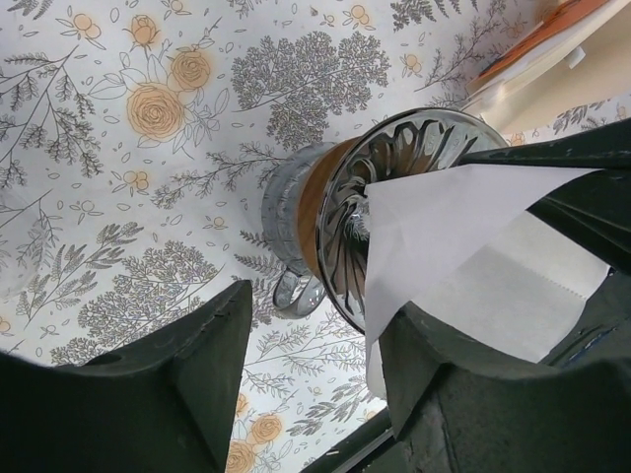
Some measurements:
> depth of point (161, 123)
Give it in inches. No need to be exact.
11 inches
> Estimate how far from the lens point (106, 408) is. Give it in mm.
50 millimeters
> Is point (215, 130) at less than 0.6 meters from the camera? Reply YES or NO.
YES
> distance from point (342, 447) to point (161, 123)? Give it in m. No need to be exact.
0.34 meters
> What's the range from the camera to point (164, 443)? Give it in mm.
67 millimeters
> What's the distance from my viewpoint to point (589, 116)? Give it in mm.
387 millimeters
